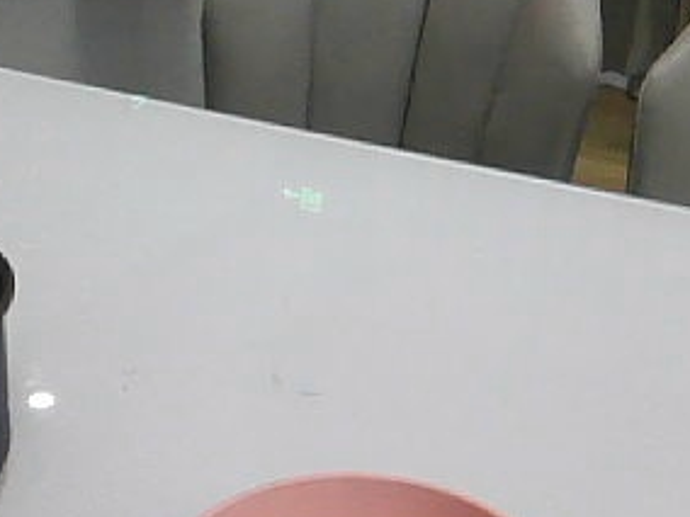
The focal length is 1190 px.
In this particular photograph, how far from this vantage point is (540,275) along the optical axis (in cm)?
76.7

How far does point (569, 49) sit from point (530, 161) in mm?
128

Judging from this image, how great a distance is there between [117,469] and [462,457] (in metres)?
0.161

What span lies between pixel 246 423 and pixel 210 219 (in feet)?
0.865

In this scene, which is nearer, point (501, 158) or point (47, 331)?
point (47, 331)

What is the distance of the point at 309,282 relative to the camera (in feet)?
2.404

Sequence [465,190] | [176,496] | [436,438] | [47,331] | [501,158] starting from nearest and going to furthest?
[176,496] < [436,438] < [47,331] < [465,190] < [501,158]

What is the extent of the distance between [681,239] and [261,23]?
0.734 metres

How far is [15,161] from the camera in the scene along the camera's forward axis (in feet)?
2.929

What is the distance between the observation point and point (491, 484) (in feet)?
1.793

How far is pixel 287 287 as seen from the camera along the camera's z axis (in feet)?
2.384

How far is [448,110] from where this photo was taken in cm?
144.5

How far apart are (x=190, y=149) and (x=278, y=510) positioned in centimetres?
54.8

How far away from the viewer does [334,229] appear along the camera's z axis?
81.6cm

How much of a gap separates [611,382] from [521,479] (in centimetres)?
11.6

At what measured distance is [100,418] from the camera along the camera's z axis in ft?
1.879

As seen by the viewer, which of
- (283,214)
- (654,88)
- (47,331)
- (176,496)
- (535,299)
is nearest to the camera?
(176,496)

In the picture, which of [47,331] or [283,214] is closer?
[47,331]

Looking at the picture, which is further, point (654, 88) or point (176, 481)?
point (654, 88)

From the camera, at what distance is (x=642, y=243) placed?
2.711ft

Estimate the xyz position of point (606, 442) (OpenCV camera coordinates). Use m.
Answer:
(0.129, 0.091, 0.584)

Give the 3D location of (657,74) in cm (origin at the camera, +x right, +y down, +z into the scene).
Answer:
(32.1, -18.9, 123.4)

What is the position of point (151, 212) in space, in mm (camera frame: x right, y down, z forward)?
(-131, -31, 822)
